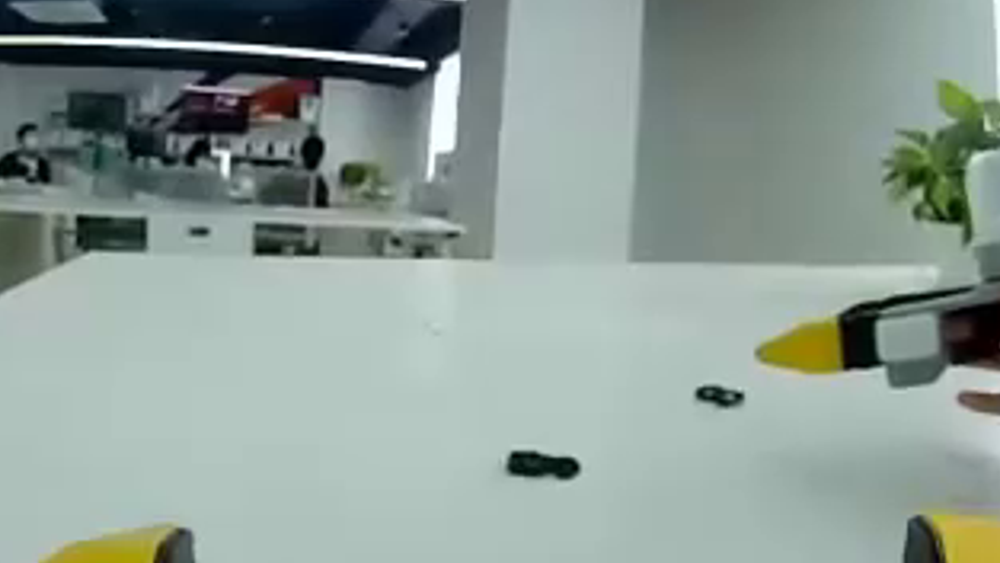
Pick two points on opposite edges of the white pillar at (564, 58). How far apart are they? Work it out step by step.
Physical span ≈ 89.0 cm
Edge pixels: (464, 53), (636, 62)
Apparent span = √((636 − 464)² + (62 − 53)²) = 172 px
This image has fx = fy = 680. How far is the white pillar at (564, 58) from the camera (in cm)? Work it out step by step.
Depth = focal length × physical span ÷ apparent span = 680 × 89.0 ÷ 172 = 351.9 cm
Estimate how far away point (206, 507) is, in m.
0.233
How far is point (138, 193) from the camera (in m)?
2.421
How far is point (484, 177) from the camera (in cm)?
323.9
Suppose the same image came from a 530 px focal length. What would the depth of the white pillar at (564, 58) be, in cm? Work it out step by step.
Depth = focal length × physical span ÷ apparent span = 530 × 89.0 ÷ 172 = 274.2 cm
